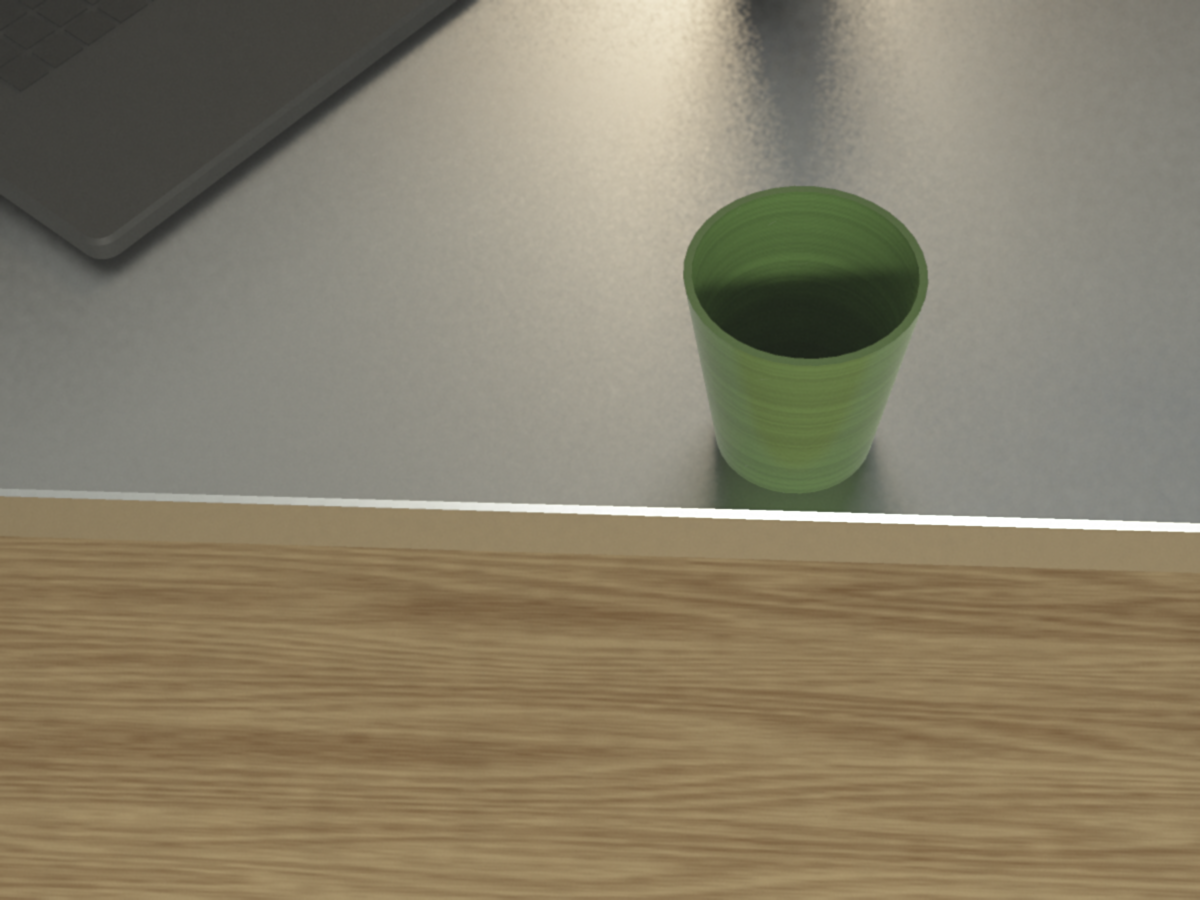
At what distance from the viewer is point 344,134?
90.6 cm

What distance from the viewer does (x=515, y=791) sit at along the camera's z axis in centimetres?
169.4

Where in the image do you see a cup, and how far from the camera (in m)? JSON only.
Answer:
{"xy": [801, 306], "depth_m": 0.792}

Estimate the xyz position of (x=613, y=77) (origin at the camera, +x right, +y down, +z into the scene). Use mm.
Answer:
(6, -163, 924)

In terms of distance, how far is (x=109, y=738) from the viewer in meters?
1.733

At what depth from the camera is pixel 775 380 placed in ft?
2.351

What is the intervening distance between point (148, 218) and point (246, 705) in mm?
941

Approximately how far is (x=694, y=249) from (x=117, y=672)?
3.776ft

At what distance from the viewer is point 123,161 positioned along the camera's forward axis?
0.882 meters

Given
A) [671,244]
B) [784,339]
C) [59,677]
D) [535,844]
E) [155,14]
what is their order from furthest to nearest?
[59,677], [535,844], [155,14], [671,244], [784,339]

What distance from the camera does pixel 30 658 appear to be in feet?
5.851

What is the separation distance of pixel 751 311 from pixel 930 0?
0.785 feet

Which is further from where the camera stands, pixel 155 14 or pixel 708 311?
pixel 155 14

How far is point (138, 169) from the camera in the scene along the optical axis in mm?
879

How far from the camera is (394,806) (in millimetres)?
1688

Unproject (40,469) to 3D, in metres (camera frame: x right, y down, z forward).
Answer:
(-0.211, 0.007, 0.798)

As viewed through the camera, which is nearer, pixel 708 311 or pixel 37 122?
pixel 708 311

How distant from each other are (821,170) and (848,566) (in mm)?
967
